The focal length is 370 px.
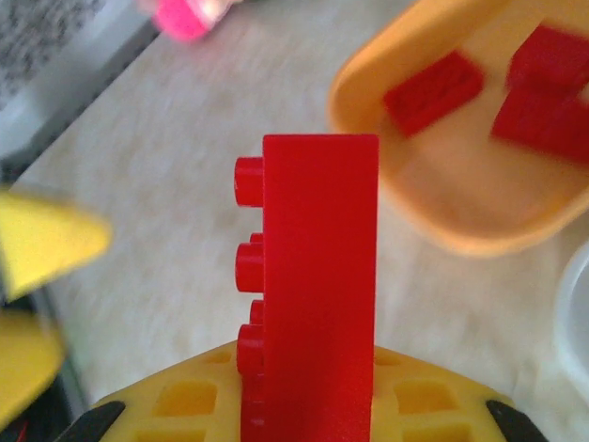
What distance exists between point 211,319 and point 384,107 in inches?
8.47

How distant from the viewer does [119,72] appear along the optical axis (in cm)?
46.7

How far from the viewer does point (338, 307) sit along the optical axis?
0.057 metres

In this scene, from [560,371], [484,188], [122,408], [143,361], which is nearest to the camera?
[122,408]

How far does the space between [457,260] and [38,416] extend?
37.2 cm

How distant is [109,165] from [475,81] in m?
0.364

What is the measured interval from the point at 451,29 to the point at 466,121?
70 millimetres

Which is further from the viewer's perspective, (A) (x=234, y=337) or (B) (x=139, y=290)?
(B) (x=139, y=290)

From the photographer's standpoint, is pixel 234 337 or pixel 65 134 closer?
pixel 234 337

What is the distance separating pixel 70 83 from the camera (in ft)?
1.593

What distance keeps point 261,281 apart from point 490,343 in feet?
0.701

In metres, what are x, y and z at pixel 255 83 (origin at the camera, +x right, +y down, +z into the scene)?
(-0.038, -0.136, 0.365)

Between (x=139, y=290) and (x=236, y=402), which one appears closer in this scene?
(x=236, y=402)

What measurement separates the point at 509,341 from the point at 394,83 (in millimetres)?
195

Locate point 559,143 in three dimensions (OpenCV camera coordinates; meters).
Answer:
(0.162, -0.048, 0.225)

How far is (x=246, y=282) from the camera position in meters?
0.064

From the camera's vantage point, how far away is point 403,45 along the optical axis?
261 mm

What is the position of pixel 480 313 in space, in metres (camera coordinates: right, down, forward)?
(0.117, 0.058, 0.231)

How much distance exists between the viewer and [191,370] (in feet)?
0.242

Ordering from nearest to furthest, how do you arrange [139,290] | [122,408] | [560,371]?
[122,408] < [560,371] < [139,290]

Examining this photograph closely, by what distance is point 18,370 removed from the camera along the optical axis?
0.107m

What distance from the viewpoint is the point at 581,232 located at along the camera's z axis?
0.736 ft

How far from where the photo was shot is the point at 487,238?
18.2 centimetres
